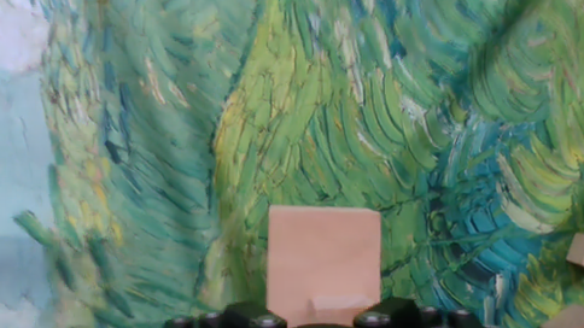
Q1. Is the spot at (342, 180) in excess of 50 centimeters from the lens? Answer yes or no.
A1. No

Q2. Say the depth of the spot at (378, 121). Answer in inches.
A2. 14 inches

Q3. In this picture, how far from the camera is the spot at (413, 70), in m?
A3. 0.35 meters

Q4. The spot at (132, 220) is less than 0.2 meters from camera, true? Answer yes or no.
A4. No

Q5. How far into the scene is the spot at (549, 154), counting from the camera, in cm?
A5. 36 centimeters

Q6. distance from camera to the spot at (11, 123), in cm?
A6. 34 centimeters

